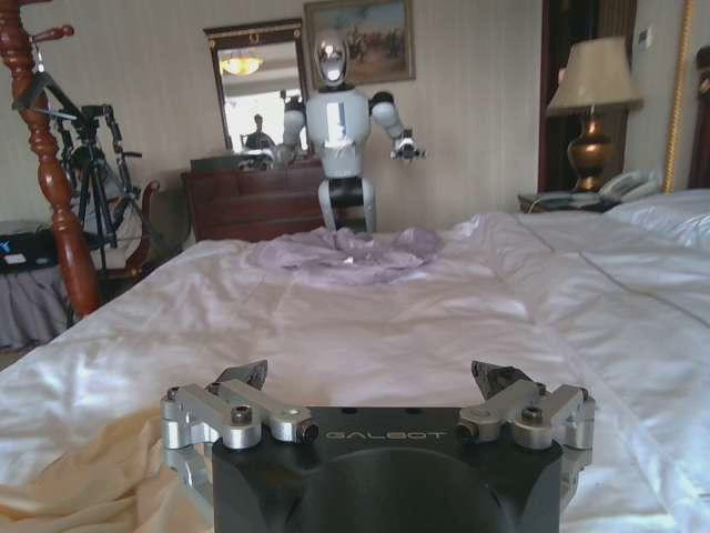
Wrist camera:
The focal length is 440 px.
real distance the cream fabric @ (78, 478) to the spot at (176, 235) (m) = 3.1
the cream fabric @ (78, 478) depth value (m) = 0.5
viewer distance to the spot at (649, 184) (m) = 1.9
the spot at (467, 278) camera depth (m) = 1.1
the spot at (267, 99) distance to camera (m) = 3.4
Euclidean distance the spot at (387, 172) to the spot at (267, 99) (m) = 1.1
